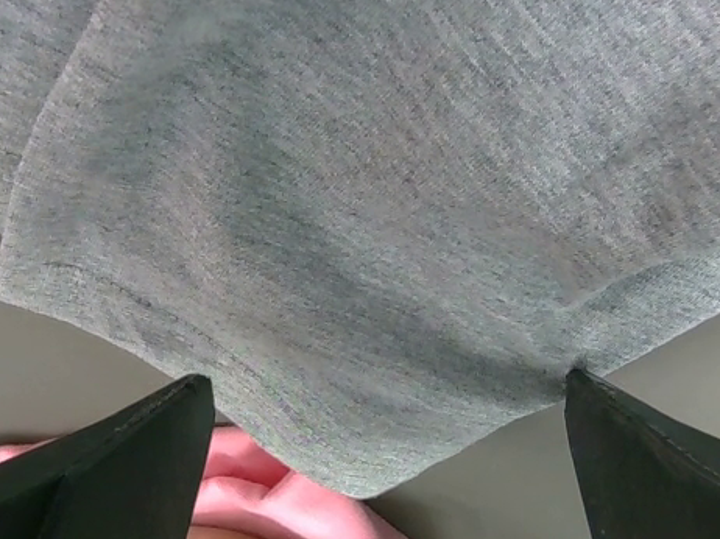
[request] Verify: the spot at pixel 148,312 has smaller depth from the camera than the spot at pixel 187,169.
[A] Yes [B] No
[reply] [B] No
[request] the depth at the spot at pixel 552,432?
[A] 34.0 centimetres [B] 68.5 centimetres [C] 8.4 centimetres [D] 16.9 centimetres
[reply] [D] 16.9 centimetres
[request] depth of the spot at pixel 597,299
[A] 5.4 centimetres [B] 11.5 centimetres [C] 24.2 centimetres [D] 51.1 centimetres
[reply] [B] 11.5 centimetres
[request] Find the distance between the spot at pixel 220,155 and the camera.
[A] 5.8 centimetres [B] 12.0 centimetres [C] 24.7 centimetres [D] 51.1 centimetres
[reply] [B] 12.0 centimetres
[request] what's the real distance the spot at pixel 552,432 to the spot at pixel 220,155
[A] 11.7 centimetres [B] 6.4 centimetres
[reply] [A] 11.7 centimetres
